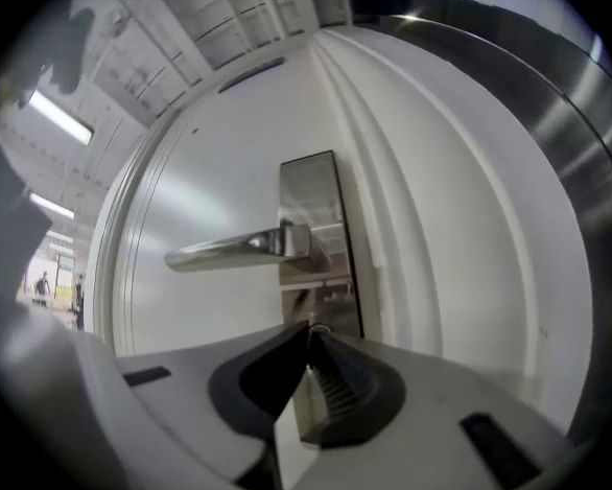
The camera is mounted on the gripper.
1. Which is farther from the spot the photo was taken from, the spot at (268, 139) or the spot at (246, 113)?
The spot at (246, 113)
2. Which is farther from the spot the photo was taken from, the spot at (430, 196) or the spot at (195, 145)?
The spot at (195, 145)
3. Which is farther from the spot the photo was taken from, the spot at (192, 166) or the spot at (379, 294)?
The spot at (192, 166)
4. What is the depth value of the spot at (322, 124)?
Around 200 millimetres
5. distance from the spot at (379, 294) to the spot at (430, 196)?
Around 86 millimetres
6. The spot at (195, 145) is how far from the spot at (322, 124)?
Around 340 millimetres
